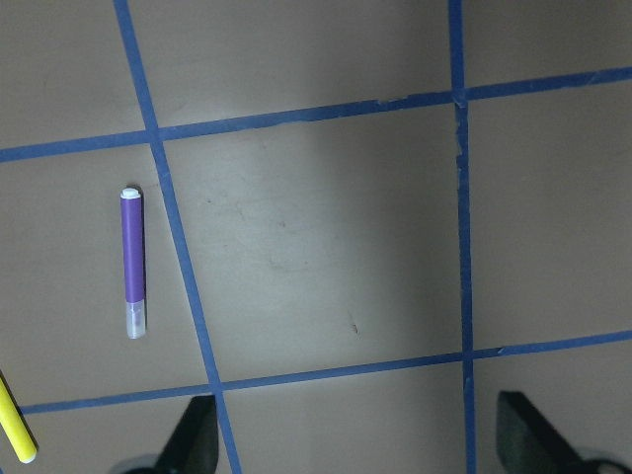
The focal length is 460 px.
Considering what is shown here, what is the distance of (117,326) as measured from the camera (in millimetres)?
412

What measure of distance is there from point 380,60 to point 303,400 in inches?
12.41

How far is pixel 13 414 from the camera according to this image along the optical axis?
437mm

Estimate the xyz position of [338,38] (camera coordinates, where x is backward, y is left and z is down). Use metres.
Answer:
(-0.339, -0.014, -0.149)

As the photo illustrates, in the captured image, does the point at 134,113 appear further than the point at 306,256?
No

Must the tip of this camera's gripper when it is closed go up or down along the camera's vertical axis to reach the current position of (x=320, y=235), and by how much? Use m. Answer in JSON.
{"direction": "up", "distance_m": 0.060}

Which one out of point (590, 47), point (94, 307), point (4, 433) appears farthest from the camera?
point (4, 433)

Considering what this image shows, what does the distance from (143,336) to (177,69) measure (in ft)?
0.77

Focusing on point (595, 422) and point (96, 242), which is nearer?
point (96, 242)

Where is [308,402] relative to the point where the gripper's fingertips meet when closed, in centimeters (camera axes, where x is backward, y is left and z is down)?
(-28.8, 2.2, 10.3)

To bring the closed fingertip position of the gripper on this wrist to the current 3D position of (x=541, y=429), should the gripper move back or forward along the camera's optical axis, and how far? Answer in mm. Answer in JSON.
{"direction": "back", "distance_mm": 39}

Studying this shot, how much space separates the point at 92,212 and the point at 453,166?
0.30 metres

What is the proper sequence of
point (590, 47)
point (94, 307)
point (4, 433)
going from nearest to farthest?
point (590, 47)
point (94, 307)
point (4, 433)

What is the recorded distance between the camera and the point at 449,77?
13.79 inches

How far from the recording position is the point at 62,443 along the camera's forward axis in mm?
456

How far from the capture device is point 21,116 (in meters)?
0.35

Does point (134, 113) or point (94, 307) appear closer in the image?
point (134, 113)

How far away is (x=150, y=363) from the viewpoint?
0.43 metres

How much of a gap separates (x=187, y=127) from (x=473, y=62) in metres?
0.23

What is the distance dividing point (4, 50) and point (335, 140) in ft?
0.83

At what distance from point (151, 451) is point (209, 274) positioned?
210 millimetres

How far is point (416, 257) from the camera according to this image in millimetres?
399

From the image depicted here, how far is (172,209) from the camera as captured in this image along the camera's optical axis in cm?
37.8

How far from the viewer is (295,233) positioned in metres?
0.39

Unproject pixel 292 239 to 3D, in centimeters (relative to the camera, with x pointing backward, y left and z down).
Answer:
(-39.0, 2.2, 0.1)

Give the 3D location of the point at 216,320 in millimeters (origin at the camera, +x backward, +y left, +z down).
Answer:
(-414, 92, 74)

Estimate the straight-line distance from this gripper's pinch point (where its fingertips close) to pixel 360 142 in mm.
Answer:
245
